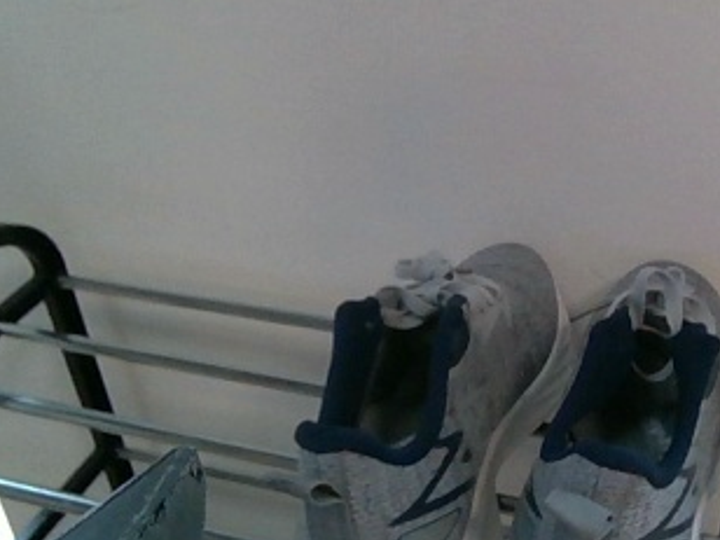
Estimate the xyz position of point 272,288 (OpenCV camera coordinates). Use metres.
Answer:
(-0.057, 0.013, 0.650)

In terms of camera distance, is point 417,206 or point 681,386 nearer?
point 681,386

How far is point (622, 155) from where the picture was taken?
50.2cm

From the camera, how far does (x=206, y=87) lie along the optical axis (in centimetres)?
59.1

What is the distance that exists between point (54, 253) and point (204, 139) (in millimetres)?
148

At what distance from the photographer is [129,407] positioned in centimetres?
80.0

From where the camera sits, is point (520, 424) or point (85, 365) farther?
point (85, 365)

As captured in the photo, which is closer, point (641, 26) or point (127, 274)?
point (641, 26)

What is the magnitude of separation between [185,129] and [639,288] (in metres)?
0.316

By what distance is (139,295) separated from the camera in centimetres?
68.9

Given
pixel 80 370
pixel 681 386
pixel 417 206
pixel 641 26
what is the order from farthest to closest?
pixel 80 370 → pixel 417 206 → pixel 641 26 → pixel 681 386

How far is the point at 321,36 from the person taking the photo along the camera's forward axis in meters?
0.541

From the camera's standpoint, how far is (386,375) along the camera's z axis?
1.295ft

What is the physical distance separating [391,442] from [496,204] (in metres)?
0.216

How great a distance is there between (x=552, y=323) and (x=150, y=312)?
1.121 ft

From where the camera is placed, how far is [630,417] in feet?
1.280

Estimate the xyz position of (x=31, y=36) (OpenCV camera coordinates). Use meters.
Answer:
(-0.203, -0.147, 0.622)

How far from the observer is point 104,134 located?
2.101ft

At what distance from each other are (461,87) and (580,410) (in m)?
0.220

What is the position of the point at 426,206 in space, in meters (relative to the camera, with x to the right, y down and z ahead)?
(0.041, -0.038, 0.569)

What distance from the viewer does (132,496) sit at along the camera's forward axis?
3.62 inches

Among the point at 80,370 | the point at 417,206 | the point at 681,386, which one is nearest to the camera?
the point at 681,386

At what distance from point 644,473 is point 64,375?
0.555m
